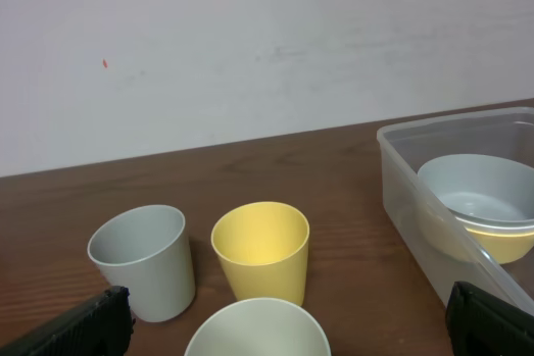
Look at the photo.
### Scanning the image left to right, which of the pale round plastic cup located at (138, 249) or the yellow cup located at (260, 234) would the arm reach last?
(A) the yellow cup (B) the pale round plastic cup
A

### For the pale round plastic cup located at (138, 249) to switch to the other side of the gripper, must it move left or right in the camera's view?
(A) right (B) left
A

